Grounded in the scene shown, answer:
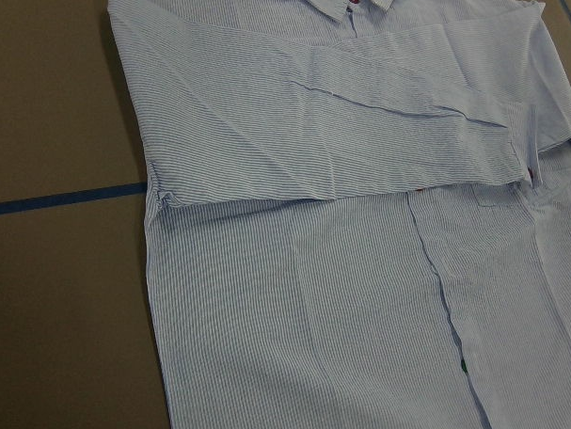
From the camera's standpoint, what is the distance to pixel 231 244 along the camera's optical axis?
0.382 metres

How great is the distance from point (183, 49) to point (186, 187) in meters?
0.159

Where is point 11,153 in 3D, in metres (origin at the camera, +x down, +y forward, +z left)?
(-0.050, 0.361, 0.227)

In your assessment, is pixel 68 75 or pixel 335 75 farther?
pixel 335 75

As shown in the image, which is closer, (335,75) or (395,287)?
(395,287)

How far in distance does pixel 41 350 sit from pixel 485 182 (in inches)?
17.31

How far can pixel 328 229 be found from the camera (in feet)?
1.349

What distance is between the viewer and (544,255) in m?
0.471

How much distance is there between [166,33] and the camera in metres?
0.429

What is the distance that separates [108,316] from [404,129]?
344mm

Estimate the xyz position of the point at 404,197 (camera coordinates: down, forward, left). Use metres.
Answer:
(-0.018, 0.444, -0.120)

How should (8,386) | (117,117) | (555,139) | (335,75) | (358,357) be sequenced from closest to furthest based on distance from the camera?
(8,386)
(358,357)
(117,117)
(335,75)
(555,139)

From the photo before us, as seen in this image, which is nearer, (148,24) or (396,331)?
(396,331)

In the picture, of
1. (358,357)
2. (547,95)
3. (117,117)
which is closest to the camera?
(358,357)

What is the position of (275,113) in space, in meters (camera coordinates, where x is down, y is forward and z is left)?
(-0.101, 0.437, 0.010)

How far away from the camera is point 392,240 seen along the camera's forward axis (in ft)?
1.393

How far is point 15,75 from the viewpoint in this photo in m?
0.382

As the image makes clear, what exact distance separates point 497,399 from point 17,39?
1.789 feet

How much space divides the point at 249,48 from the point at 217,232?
0.671ft

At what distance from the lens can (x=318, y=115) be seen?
1.476 ft

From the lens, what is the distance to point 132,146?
0.393 m

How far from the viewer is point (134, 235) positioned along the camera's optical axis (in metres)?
0.366

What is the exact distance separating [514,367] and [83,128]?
0.455m
